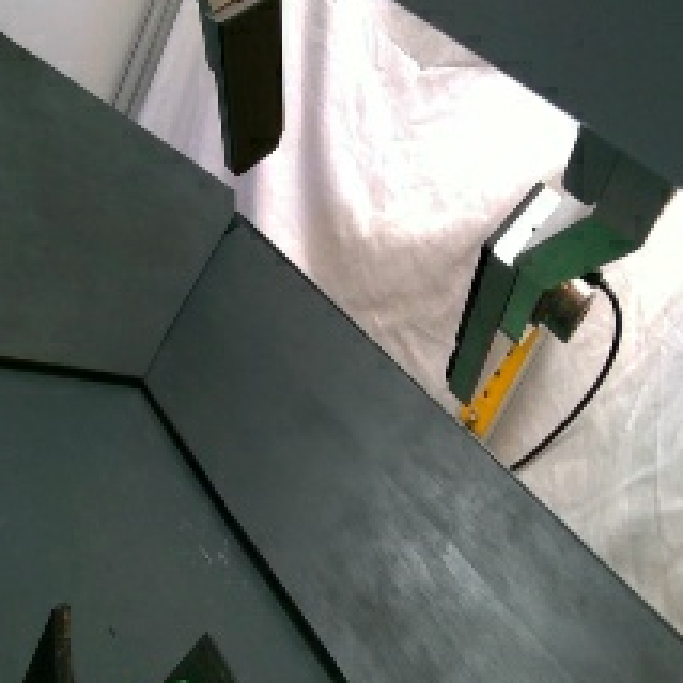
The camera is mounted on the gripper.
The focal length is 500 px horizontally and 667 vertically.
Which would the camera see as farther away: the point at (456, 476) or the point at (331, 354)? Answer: The point at (331, 354).
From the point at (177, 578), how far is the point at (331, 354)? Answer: About 23.3 centimeters.
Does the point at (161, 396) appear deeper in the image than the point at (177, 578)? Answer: Yes.
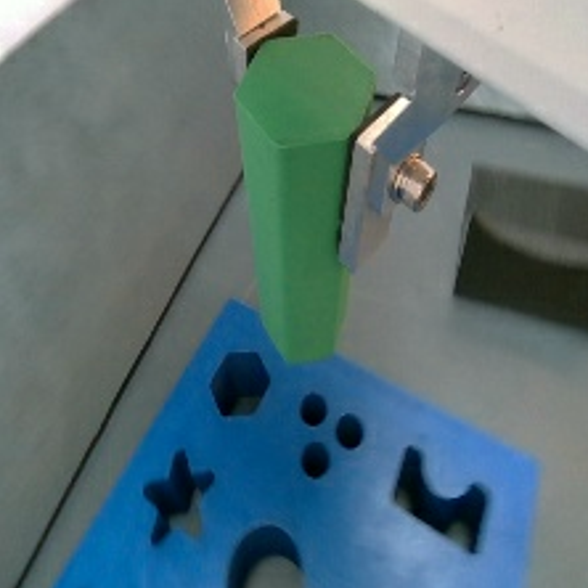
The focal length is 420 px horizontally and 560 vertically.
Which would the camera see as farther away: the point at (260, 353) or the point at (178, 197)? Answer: The point at (178, 197).
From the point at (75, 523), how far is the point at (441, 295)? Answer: About 33.3 centimeters.
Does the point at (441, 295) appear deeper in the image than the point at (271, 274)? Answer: Yes.
